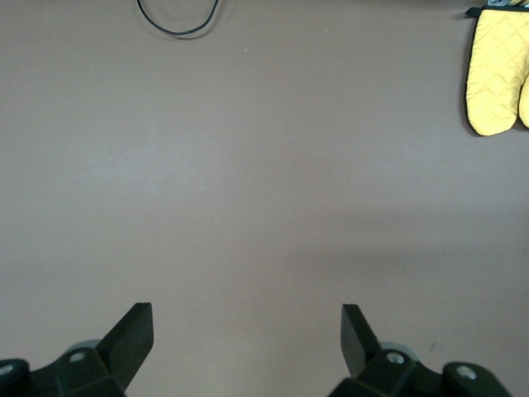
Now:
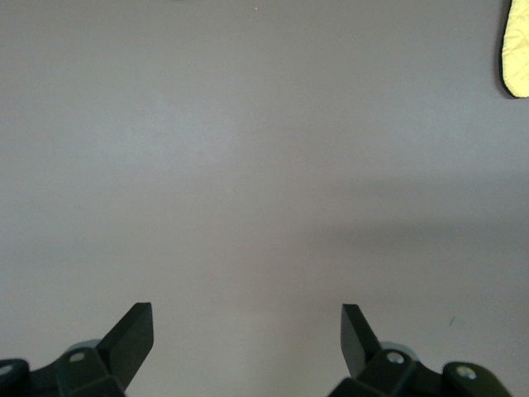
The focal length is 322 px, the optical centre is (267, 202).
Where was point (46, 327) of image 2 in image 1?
[22, 356]
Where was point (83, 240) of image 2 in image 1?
[69, 265]
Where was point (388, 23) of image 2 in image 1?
[365, 67]
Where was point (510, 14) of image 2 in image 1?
[471, 63]
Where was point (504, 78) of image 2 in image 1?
[469, 118]
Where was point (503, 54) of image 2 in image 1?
[467, 97]
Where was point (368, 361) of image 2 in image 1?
on the gripper
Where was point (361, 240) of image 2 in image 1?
[344, 266]
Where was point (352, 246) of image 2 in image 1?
[335, 273]
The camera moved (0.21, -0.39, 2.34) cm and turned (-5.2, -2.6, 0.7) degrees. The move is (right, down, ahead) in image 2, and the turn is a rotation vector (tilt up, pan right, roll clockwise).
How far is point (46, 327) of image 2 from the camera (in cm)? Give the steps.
Match in image 1: (22, 356)
Lens distortion: small
Without the rotation = (22, 356) rotated by (5.2, 2.6, -0.7) degrees = (54, 320)
Parallax in x = 54 - 46 = 8 px, too small to triangulate
Depth by eye ≈ 64.5 cm
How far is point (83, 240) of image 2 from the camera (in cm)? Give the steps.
Match in image 1: (69, 265)
Lens distortion: small
Without the rotation = (69, 265) rotated by (5.2, 2.6, -0.7) degrees = (92, 236)
Parallax in x = 92 - 83 = 9 px, too small to triangulate
Depth by eye ≈ 61.8 cm
